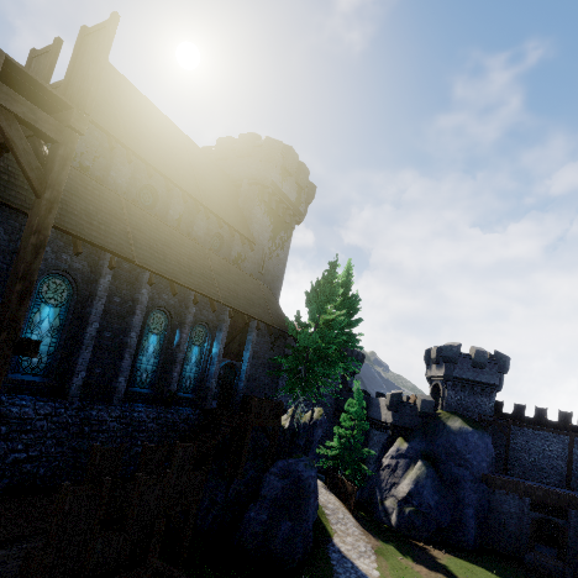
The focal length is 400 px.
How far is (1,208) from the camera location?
1296 centimetres

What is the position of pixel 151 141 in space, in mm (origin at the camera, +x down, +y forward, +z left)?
(-8031, 22726, 7611)

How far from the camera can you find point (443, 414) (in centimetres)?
3840

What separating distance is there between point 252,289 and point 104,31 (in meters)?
19.1

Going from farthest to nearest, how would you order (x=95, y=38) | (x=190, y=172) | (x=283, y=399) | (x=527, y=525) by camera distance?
(x=283, y=399)
(x=527, y=525)
(x=190, y=172)
(x=95, y=38)

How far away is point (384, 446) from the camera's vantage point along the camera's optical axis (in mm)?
40140

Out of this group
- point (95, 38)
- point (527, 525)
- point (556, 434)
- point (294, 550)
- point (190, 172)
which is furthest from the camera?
point (556, 434)

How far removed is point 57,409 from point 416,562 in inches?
1000

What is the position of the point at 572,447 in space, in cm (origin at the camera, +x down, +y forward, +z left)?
(1515, 3618, -2691)

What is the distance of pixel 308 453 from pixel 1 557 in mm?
22044

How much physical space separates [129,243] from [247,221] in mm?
14262

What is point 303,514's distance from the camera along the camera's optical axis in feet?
72.2

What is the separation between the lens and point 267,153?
30853 millimetres

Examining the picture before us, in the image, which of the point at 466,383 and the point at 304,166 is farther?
the point at 466,383

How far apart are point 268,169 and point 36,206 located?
984 inches

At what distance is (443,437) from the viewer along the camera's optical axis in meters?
35.9

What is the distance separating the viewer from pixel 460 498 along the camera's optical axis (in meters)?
32.1

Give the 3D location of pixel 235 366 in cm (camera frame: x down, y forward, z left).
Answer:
(476, 2367, 326)

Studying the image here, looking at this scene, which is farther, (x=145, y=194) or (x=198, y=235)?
(x=198, y=235)

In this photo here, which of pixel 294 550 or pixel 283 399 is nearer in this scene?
pixel 294 550

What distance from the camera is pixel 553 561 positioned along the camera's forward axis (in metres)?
28.2

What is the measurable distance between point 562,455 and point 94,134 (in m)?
45.5

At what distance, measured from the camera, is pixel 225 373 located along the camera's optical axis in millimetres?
24487
